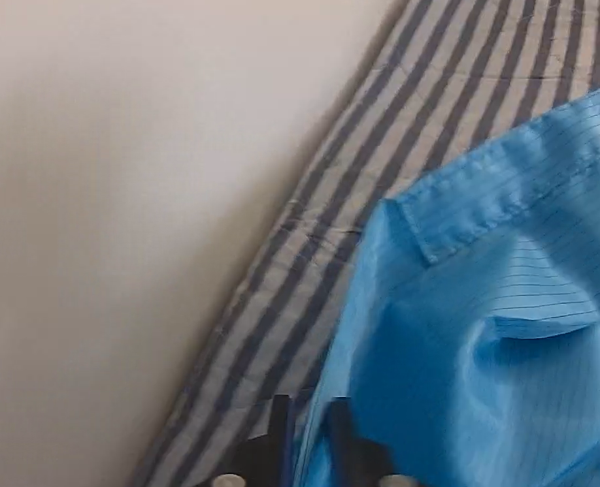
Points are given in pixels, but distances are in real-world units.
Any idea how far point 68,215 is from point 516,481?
8.5 inches
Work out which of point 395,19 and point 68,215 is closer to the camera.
Point 68,215
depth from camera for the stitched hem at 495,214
5.9 inches
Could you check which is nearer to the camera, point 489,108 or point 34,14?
Point 34,14
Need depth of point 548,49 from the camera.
8.4 inches
